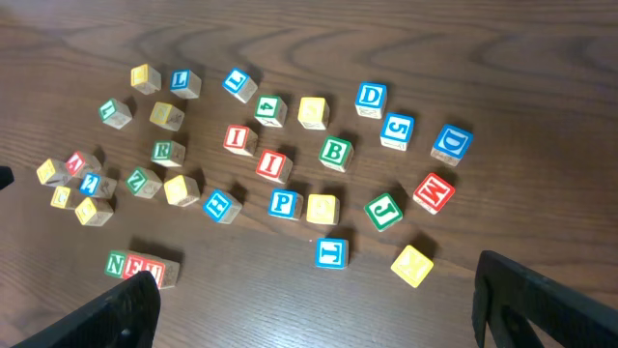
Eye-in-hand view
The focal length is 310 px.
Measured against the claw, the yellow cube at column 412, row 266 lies right.
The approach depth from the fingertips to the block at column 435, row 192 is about 20.8 centimetres.
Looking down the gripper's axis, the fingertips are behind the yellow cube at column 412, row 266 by 17.0 centimetres.
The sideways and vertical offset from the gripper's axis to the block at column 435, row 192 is 12.8 centimetres to the right and 7.8 centimetres down.
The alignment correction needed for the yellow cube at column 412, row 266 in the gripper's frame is 10.3 centimetres to the right and 13.9 centimetres down.
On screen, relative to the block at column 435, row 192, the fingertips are lower.
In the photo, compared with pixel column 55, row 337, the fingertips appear higher.
